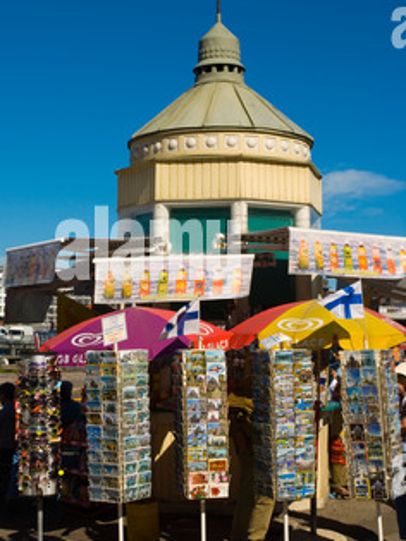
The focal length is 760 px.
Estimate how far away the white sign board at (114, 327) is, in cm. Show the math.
Edge pixels: (115, 313), (114, 346)
Actual size ≈ 32.4 cm
Size in pixels = √((115 − 114)² + (346 − 313)²) = 33 px
Depth = focal length × actual size / size in pixels = 760 × 32.4 / 33 = 746.2 cm
